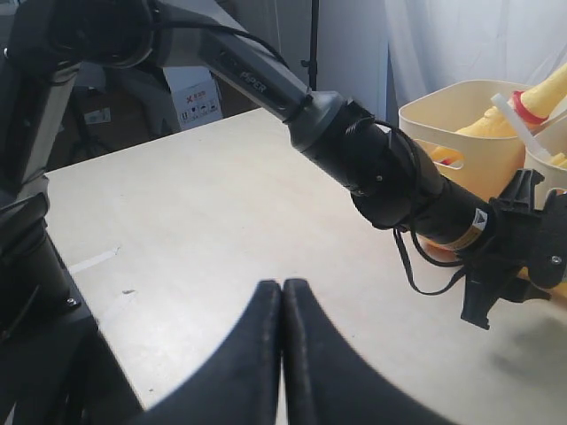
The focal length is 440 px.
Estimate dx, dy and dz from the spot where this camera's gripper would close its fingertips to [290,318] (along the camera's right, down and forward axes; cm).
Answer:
(0.2, -0.5, -2.6)

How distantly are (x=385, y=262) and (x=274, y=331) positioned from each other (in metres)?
0.504

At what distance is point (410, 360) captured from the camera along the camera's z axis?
43.7 centimetres

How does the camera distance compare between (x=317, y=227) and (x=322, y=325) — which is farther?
(x=317, y=227)

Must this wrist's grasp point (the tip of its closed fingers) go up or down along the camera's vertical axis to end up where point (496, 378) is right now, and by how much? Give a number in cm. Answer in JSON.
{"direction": "down", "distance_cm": 14.0}

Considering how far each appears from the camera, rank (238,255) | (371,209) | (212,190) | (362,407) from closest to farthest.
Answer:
(362,407), (371,209), (238,255), (212,190)

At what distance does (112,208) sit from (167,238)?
0.519 feet

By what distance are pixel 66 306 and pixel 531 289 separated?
498 millimetres

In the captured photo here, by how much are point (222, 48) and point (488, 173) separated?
1.285ft

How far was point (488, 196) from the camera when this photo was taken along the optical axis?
58.0 cm

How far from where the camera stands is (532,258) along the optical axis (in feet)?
1.187

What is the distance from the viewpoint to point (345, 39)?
1.489m

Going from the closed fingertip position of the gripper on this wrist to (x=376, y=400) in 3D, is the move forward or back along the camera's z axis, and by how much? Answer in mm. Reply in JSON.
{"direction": "back", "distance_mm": 56}

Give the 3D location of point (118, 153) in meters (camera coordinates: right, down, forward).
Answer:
(-0.361, -0.090, 0.967)

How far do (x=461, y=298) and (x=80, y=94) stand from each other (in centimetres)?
183.2

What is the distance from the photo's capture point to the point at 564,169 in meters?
0.459

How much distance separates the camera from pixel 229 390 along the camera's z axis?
0.068m

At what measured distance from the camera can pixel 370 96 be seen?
4.842 feet

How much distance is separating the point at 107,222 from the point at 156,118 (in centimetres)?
133.4

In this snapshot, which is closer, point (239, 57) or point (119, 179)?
point (239, 57)

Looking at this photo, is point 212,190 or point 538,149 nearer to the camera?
point 538,149

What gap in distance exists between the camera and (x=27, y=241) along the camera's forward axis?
0.460m

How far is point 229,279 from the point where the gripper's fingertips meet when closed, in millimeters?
457

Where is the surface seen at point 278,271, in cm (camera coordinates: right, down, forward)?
(-0.5, 10.1, 57.2)

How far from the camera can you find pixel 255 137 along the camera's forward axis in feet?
3.222

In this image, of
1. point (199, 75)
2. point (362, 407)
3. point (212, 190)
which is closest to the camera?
point (362, 407)

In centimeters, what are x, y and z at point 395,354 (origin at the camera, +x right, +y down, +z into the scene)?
(11.4, 16.2, 44.4)
